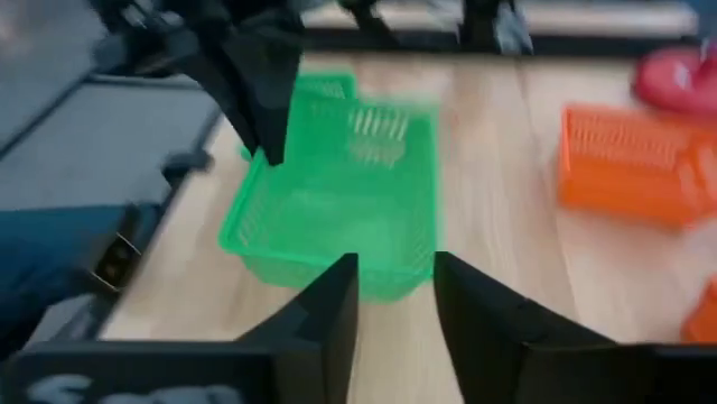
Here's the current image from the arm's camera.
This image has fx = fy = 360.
<question>please estimate depth for the point at (337,173)
Report lengths in centimetres. Say it as you would aloud.</question>
<answer>twenty-nine centimetres</answer>
<question>Which sits closer to the camera, the point at (217,44) or the point at (14,108), in this frame?</question>
<answer>the point at (217,44)</answer>
<question>Where along the depth axis is the point at (490,279), counting from the camera (centimetres)? Say it as you would aloud.</question>
<answer>eight centimetres</answer>
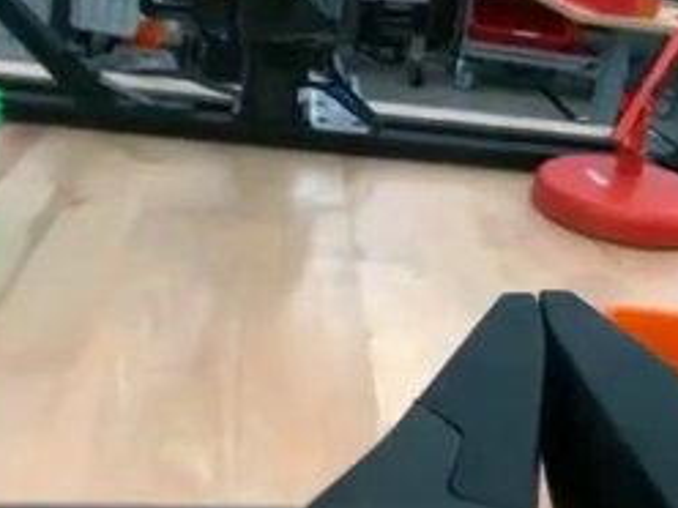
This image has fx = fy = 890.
<question>please estimate depth for the point at (326,143)
Report lengths in centimetres. Say it as you would aloud.</question>
<answer>seventy-four centimetres</answer>
<question>Which sits closer to the camera, the point at (373,299) or the point at (116,452), in this frame?</question>
<answer>the point at (116,452)</answer>
<question>Where along the depth axis is the point at (225,258), counting from the camera (centimetres)? Say it as you would aloud.</question>
<answer>fifty-four centimetres</answer>
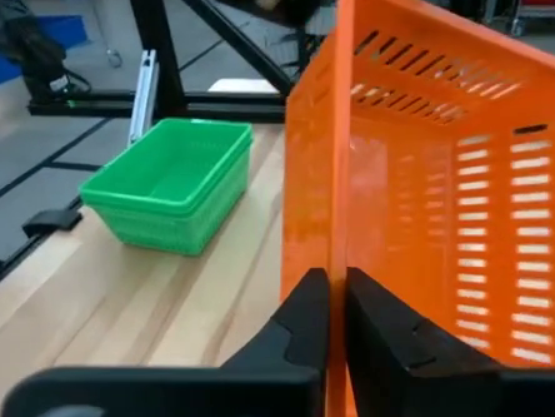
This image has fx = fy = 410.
<question>please estimate depth for the point at (520,103)
Report lengths in centimetres. Say it as you would aloud.</question>
<answer>sixteen centimetres</answer>
<question>Which sits closer to the camera, the point at (344,170) or the point at (170,139), in this frame?</question>
<answer>the point at (344,170)</answer>
<question>Where along the depth axis is the point at (494,182), counting from the camera (centimetres)? Say it as you would aloud.</question>
<answer>eighteen centimetres</answer>
